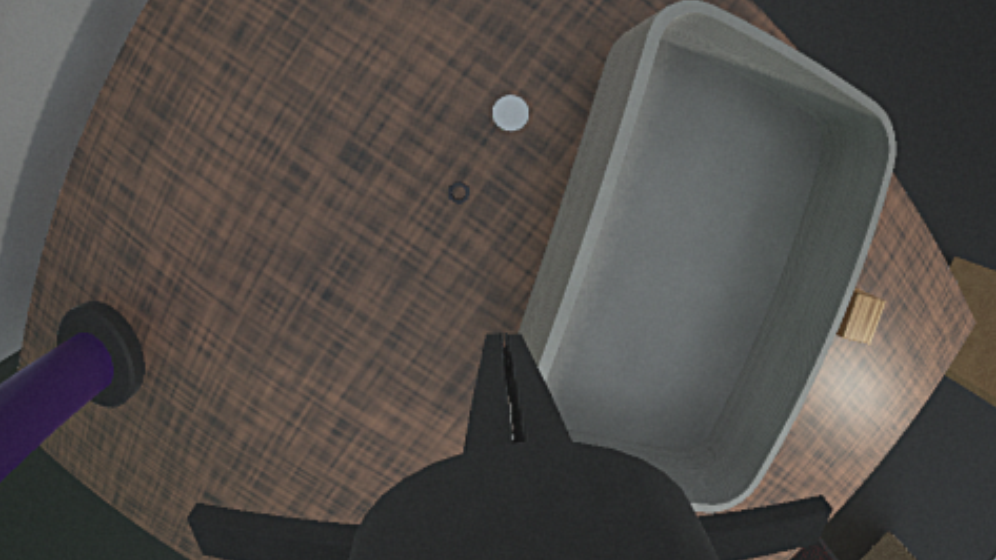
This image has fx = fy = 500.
Which way is the coin from the hand, and how far along each of the hand's axes? -> 1.2 centimetres right / 8.3 centimetres up / 16.4 centimetres forward
Which way is the spot at (108, 436) from the hand, and how far along each of the hand's axes? -> 35.5 centimetres left / 17.2 centimetres down / 14.8 centimetres forward
How far away does the bin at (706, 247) sit from the point where this was shot? -> 33.3 centimetres
hmm, the block... left of my hand or right? -> right
Identify whether the bin is left or right of the gripper in the image. -> right
From the wrist camera, does the spot at (630, 272) show up left or right of the gripper? -> right
